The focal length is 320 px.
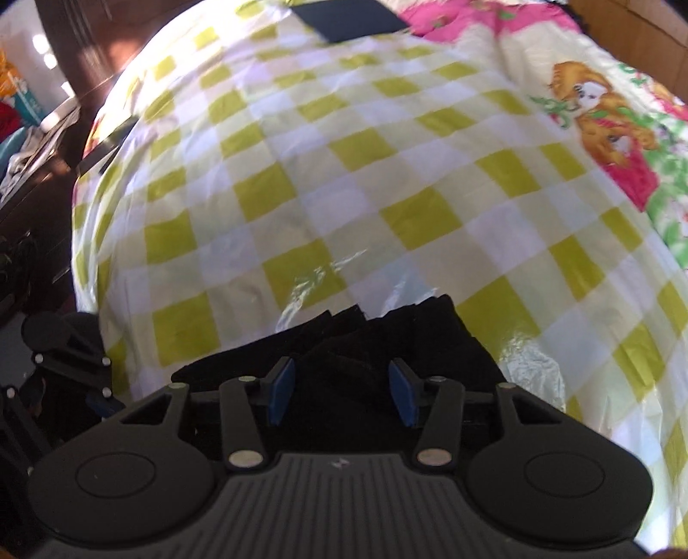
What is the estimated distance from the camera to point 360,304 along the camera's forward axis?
0.245 m

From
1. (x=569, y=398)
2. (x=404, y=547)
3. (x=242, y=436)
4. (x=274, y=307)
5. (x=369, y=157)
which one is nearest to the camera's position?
(x=404, y=547)

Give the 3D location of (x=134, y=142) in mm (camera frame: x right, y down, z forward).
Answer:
(-340, -245, 419)

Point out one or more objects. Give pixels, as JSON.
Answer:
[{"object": "black cloth", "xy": [366, 357]}]

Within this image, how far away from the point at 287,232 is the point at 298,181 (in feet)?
0.206

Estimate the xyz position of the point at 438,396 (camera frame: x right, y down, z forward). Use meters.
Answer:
(0.028, 0.030, 0.081)

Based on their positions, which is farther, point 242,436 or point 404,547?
point 242,436

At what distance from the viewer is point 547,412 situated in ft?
0.211

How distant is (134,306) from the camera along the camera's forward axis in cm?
25.9

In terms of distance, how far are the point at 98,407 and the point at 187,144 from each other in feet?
1.195

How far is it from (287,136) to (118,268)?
0.244 meters

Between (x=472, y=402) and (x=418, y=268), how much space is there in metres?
0.178

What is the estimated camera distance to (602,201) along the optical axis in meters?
0.257

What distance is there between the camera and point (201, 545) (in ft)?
0.105

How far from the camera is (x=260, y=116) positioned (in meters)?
0.377

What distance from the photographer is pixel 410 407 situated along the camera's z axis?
0.299 ft

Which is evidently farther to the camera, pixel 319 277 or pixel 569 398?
pixel 319 277

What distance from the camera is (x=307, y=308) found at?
0.249 metres
